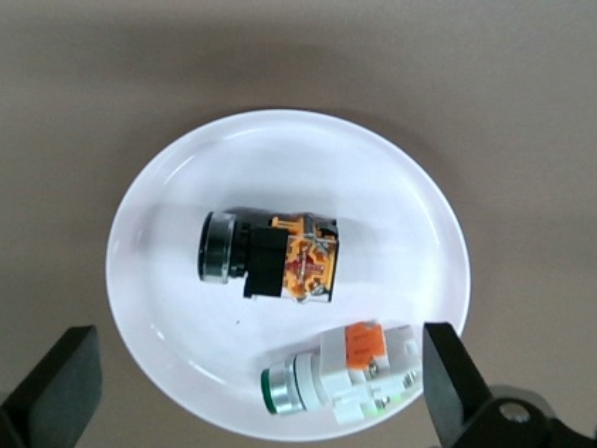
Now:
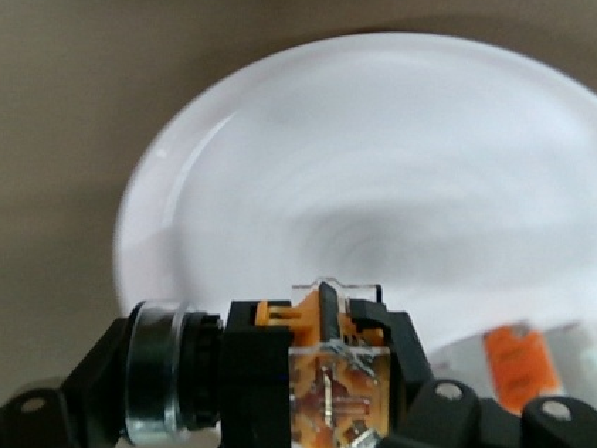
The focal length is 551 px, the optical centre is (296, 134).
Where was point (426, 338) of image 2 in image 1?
[306, 325]
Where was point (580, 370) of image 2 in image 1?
[401, 350]
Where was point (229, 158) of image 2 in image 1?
[193, 176]
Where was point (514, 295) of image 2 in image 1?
[367, 297]
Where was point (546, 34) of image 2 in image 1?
[397, 127]
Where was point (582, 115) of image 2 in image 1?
[413, 177]
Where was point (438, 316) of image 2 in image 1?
[316, 309]
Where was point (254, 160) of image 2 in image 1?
[210, 180]
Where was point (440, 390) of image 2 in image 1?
on the gripper
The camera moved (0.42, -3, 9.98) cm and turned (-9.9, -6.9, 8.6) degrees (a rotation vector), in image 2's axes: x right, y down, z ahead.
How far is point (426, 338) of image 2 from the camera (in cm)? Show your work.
In image 1: (306, 325)
Lens distortion: small
Corrected for the turn = (306, 325) rotated by (9.9, 6.9, -8.6) degrees = (392, 217)
Disparity in y = 217 - 338 = -121 px
Pixels from centre = 217 - 134 = 83 px
Depth = (focal length * move down - pixels from centre * move ahead) / disparity = (551 * (-3) - 83 * 9.98) / (-121) = (-1653 - 828.34) / (-121) = -2481.34 / (-121) = 20.5 cm
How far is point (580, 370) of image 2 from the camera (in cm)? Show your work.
In image 1: (401, 350)
Lens distortion: small
Corrected for the turn = (401, 350) rotated by (9.9, 6.9, -8.6) degrees = (489, 229)
Disparity in y = 229 - 370 = -141 px
Pixels from centre = 229 - 134 = 95 px
Depth = (focal length * move down - pixels from centre * move ahead) / disparity = (551 * (-3) - 95 * 9.98) / (-141) = (-1653 - 948.1) / (-141) = -2601.1 / (-141) = 18.4 cm
